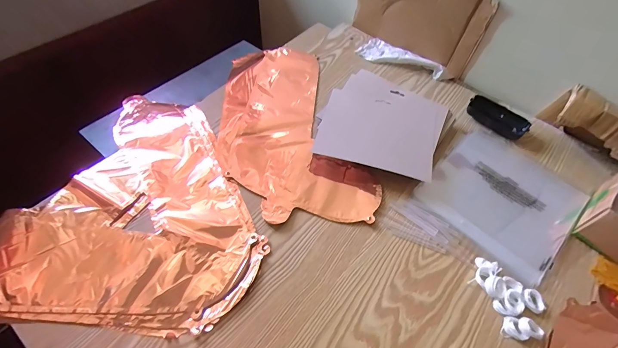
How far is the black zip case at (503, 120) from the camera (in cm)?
59.6
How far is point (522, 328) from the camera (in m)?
0.381
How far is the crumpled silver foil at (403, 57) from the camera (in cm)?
68.3
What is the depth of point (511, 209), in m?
0.505
